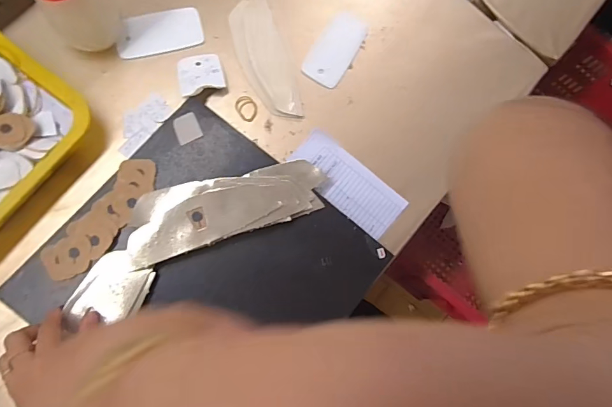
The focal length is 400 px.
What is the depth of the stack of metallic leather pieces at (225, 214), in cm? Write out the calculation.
Edges: (126, 245), (325, 177)
Real span: about 23.3 cm
Apparent span = sqrt((325 - 126)^2 + (245 - 177)^2) = 210 px
Distance from the camera = focal length * real span / apparent span = 400 * 23.3 / 210 = 44.4 cm
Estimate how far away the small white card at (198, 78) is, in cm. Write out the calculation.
Edges: (177, 80), (223, 70)
Real span: about 5.7 cm
Apparent span = sqrt((223 - 177)^2 + (80 - 70)^2) = 47 px
Distance from the camera = focal length * real span / apparent span = 400 * 5.7 / 47 = 48.5 cm
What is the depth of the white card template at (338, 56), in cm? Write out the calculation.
Edges: (357, 17), (315, 82)
Real span: about 10.1 cm
Apparent span = sqrt((357 - 315)^2 + (82 - 17)^2) = 77 px
Distance from the camera = focal length * real span / apparent span = 400 * 10.1 / 77 = 52.5 cm
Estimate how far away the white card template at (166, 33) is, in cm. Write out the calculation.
Edges: (117, 46), (203, 31)
Real span: about 10.9 cm
Apparent span = sqrt((203 - 117)^2 + (46 - 31)^2) = 87 px
Distance from the camera = focal length * real span / apparent span = 400 * 10.9 / 87 = 50.1 cm
